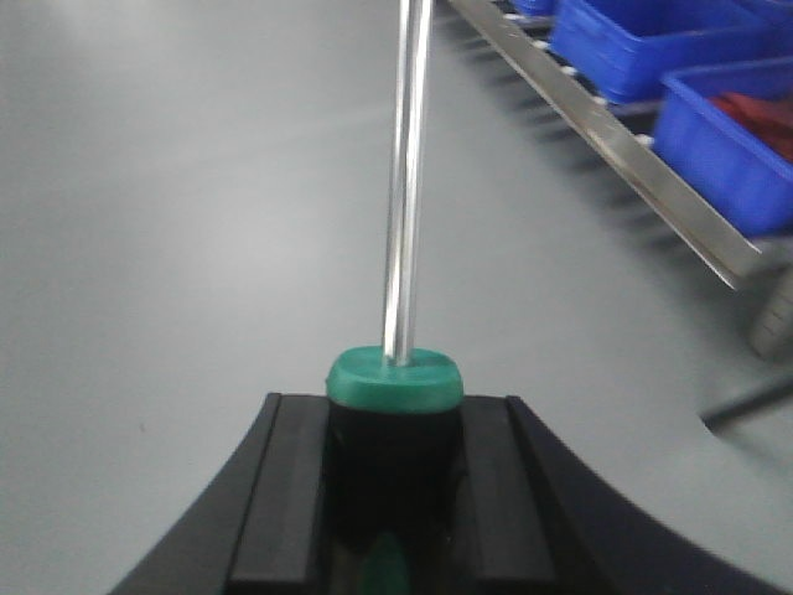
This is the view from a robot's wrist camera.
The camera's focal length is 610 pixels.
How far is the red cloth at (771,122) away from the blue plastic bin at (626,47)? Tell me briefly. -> ~33.5cm
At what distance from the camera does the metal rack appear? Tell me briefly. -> Close to 112.7cm.
